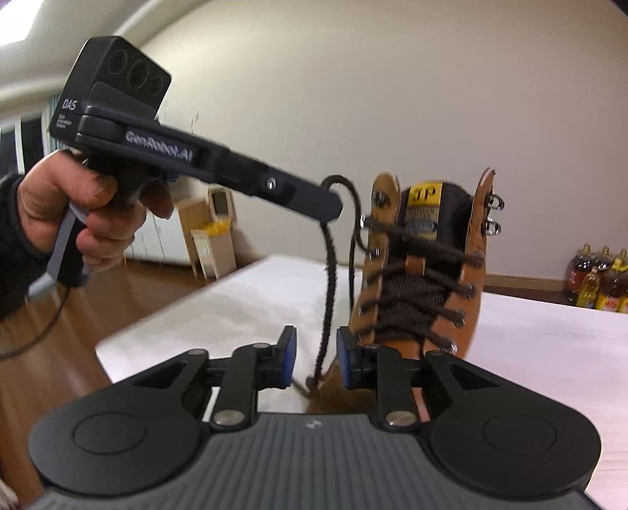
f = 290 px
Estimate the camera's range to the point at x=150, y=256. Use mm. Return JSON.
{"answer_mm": 2823}
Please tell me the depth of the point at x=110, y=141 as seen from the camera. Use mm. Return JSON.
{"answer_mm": 109}
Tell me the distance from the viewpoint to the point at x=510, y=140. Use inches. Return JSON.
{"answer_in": 48.1}
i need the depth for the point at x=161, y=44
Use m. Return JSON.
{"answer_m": 2.034}
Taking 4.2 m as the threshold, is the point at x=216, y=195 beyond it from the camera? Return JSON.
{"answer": false}
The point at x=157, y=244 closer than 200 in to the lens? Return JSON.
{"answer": true}
